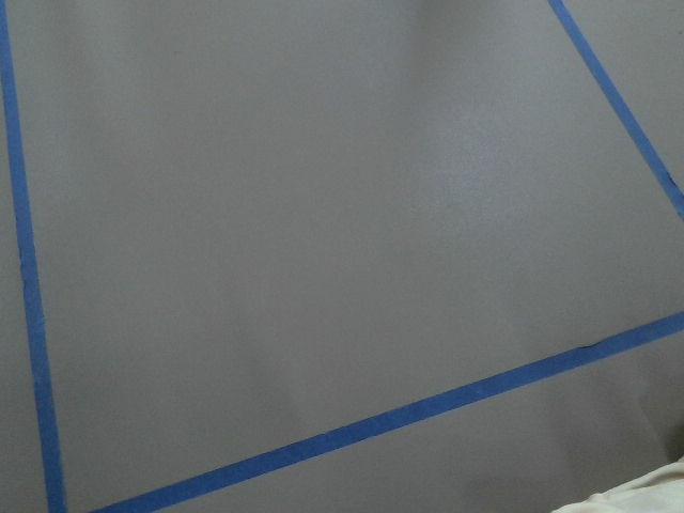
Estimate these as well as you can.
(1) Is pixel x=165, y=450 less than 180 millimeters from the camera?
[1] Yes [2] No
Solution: 2
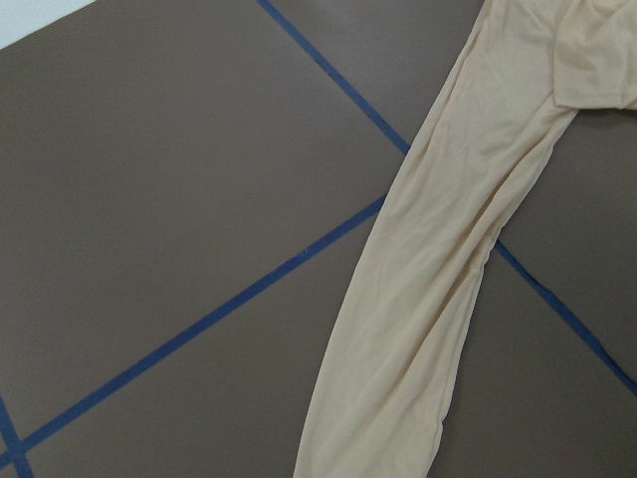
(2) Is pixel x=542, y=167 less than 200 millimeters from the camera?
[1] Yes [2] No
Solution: 2
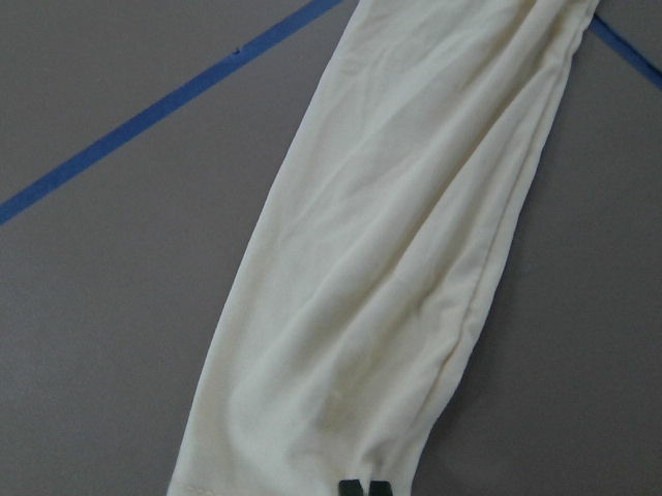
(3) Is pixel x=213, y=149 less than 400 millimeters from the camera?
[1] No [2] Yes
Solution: 2
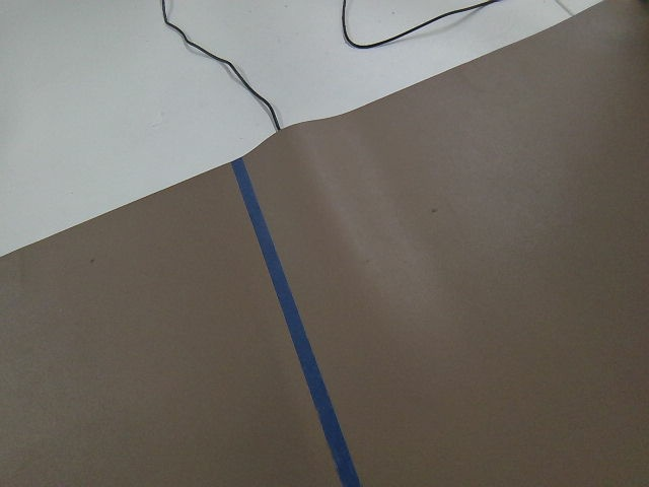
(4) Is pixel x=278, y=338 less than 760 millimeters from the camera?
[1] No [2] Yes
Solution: 2
